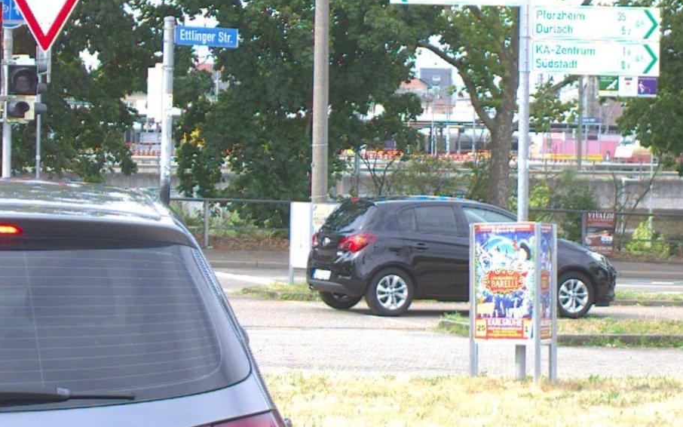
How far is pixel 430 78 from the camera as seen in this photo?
4853cm

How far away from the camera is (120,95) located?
156 feet

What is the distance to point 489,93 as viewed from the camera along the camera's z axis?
166 ft

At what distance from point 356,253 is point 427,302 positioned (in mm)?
4155

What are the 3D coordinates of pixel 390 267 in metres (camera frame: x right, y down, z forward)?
(0.60, 0.66, 31.71)

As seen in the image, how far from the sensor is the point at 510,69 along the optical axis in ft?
160

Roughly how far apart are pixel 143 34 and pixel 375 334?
19177 mm

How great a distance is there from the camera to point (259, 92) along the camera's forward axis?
4716 centimetres

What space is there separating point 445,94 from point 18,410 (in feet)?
137

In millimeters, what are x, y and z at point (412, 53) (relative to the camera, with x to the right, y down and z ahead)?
(1324, -2956, 48418)

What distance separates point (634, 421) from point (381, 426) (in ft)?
6.25

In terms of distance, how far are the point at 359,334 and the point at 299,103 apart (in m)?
18.8

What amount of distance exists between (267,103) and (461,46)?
4.45 meters

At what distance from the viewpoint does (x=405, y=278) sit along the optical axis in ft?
104

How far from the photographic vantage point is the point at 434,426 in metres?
15.7

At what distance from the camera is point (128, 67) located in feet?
161

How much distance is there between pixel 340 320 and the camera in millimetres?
30977

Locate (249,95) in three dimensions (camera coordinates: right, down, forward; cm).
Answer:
(-169, -217, 4789)
